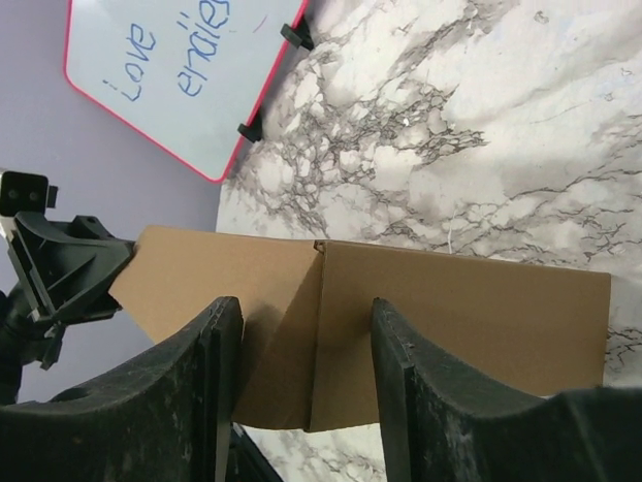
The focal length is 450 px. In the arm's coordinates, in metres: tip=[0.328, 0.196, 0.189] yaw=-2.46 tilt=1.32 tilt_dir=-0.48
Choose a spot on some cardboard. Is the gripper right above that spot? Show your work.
Cardboard: at (515, 315)
Going straight down, the gripper lands at: (306, 307)
Error right in the image: about 0.010 m
Error up in the image: about 0.001 m
Image right, in the arm's axes = (cos(yaw), sin(yaw)) = (cos(-2.46), sin(-2.46)) = (-0.777, -0.630)
Image up, in the arm's axes = (-sin(yaw), cos(yaw)) = (0.630, -0.777)
Move = error right * image right + error up * image up = 0.010 * (-0.777, -0.630) + 0.001 * (0.630, -0.777) = (-0.007, -0.007) m
Target = tip + move = (0.328, 0.196) + (-0.007, -0.007) = (0.321, 0.189) m
Distance to move = sqrt((-0.007)^2 + (-0.007)^2) = 0.010 m
Lined up (within 0.02 m)? 0.010 < 0.02, so yes
